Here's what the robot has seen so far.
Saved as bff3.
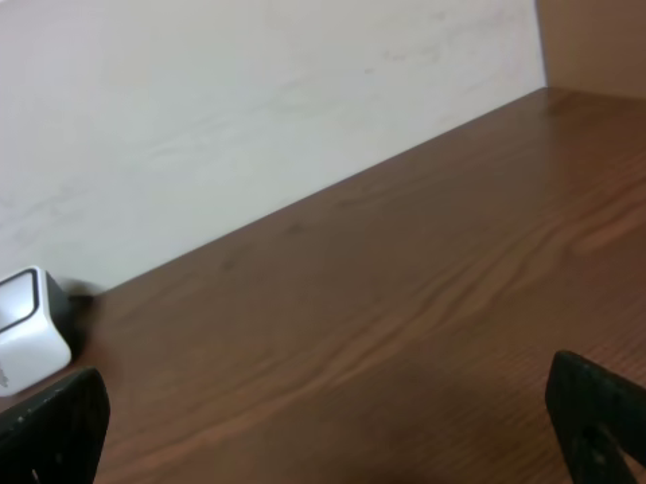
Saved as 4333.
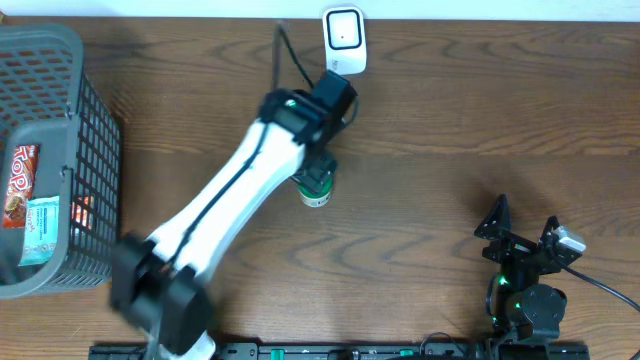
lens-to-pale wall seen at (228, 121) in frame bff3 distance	54.8 cm
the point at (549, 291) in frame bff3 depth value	33.1 cm
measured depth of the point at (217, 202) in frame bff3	58.6 cm
